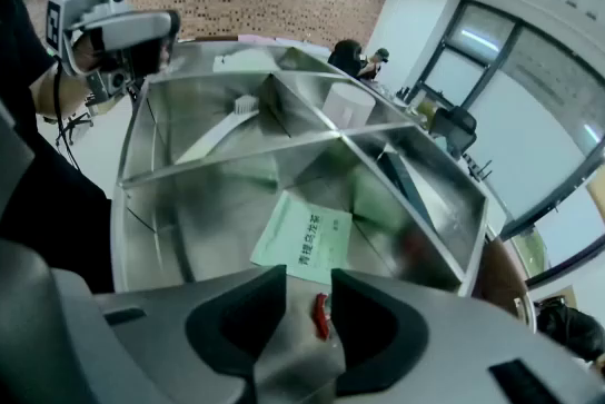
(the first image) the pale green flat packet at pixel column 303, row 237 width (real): 8.9 cm.
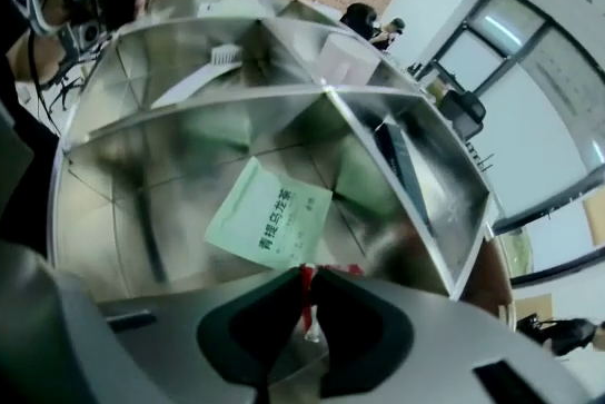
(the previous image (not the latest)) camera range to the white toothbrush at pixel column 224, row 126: 22.8 cm.
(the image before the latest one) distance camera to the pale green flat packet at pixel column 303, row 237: 16.5 cm.
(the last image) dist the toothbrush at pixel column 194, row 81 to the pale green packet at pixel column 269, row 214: 19.1 cm.
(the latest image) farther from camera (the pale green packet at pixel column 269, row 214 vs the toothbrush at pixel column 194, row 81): The toothbrush.
